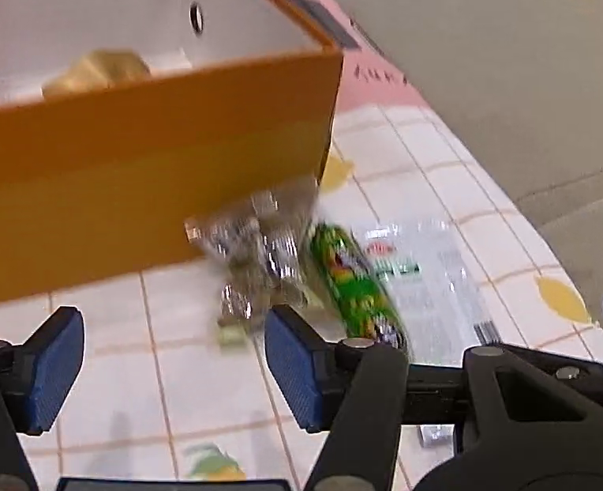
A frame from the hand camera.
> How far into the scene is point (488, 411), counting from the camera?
About 8.4 cm from the camera.
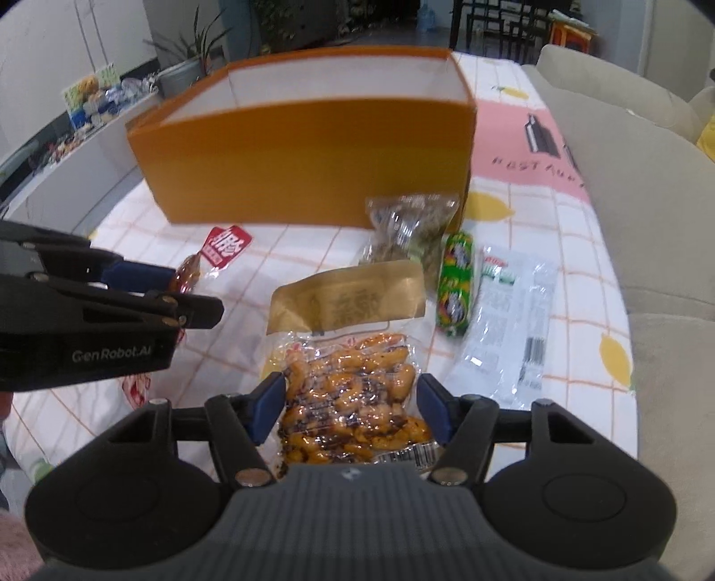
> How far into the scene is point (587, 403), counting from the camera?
About 17.1 cm from the camera.
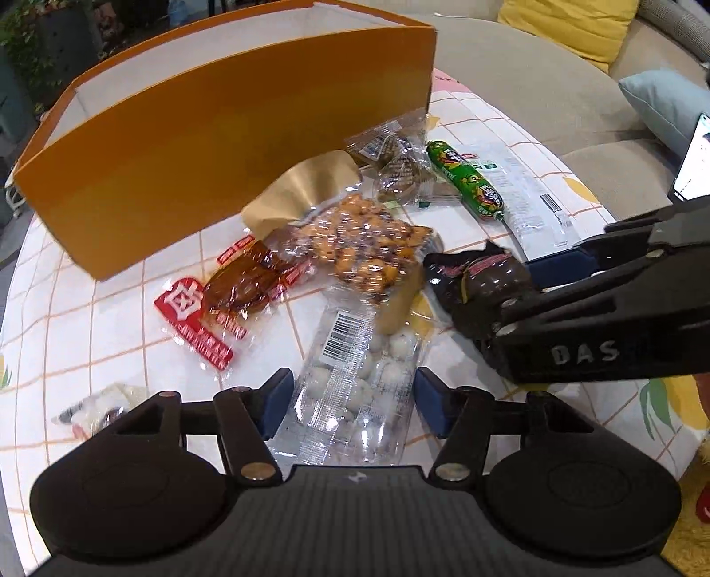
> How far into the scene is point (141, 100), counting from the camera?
About 12.5 cm from the camera.
